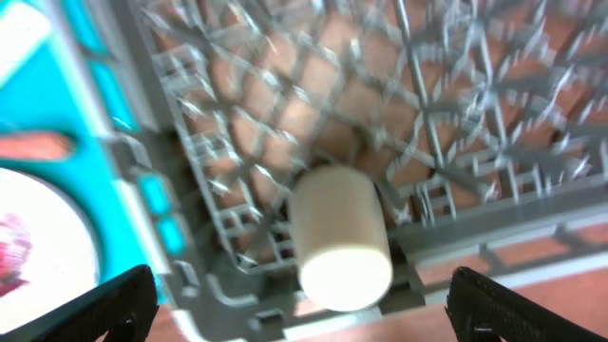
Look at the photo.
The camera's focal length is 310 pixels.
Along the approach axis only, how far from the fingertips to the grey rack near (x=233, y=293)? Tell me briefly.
4.7in more.
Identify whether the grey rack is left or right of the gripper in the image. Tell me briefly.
Left!
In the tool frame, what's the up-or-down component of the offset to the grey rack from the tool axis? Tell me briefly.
Around 5.2in down, I think.
